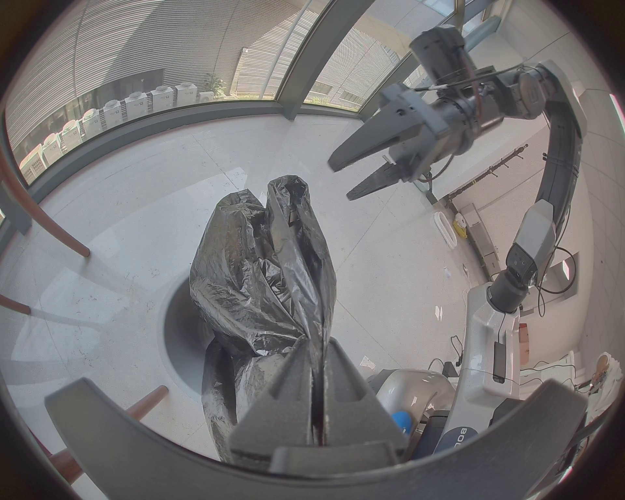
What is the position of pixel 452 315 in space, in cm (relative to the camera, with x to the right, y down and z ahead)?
(111.3, 52.9, 105.2)

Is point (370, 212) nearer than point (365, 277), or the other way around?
point (365, 277)

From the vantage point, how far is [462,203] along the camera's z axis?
7.505 ft

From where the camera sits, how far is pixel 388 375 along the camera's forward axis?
342 millimetres

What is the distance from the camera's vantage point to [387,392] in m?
0.312

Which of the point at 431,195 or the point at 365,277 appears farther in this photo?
the point at 431,195

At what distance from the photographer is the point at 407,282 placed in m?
0.867

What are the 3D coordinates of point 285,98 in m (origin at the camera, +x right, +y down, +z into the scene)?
(-0.179, -0.986, 0.856)

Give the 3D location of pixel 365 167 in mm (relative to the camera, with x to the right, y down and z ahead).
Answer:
(396, -618, 1164)

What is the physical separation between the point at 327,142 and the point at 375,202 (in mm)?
542

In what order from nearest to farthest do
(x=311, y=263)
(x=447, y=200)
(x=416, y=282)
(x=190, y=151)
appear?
(x=311, y=263)
(x=190, y=151)
(x=416, y=282)
(x=447, y=200)

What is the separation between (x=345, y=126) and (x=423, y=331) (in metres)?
1.779

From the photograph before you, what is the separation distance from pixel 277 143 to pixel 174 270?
76.0 centimetres

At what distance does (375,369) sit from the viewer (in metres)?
0.556

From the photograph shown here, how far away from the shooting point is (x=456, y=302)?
1179mm

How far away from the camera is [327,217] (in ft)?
2.427

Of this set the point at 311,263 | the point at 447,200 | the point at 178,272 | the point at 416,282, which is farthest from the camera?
the point at 447,200

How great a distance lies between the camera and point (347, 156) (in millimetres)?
114

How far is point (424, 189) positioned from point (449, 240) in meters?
0.649

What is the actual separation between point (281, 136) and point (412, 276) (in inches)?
44.10

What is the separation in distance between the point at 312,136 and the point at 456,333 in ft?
6.037

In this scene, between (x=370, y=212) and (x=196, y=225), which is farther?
(x=370, y=212)

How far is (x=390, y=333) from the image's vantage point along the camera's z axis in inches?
26.09
